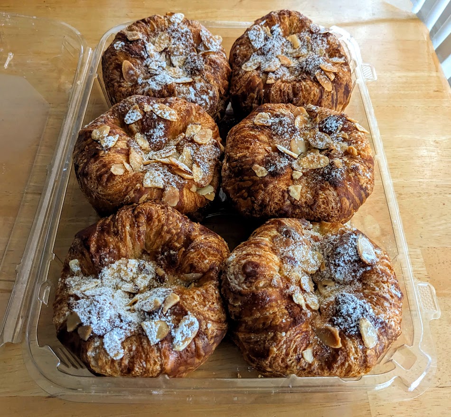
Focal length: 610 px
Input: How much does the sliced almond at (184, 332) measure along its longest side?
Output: roughly 2.3 cm
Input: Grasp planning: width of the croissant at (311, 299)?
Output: roughly 11.2 cm
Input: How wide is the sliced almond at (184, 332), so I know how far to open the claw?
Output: roughly 1.3 cm
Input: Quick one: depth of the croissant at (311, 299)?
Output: roughly 37.3 cm
